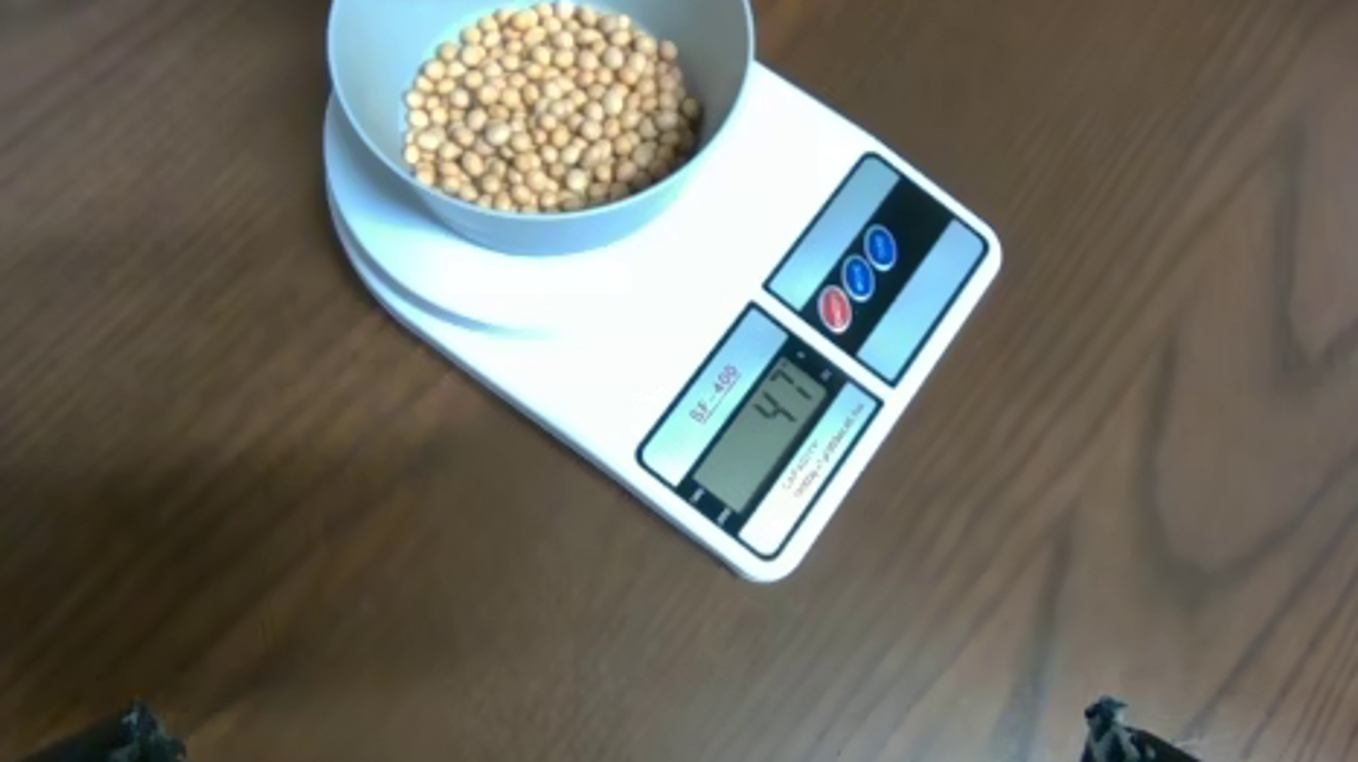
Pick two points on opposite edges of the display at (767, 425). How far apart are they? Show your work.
Actual size ~ 5.1 cm
Edges: (717, 494), (806, 372)
Size in the image = sqrt((806 - 717)**2 + (494 - 372)**2) = 151 px
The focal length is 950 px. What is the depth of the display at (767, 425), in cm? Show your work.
Distance from the camera = focal length * actual size / size in the image = 950 * 5.1 / 151 = 32.1 cm
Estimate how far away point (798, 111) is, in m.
0.335
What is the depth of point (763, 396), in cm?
30.8
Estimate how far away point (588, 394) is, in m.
0.301
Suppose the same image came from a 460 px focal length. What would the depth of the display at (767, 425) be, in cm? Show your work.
Distance from the camera = focal length * actual size / size in the image = 460 * 5.1 / 151 = 15.5 cm
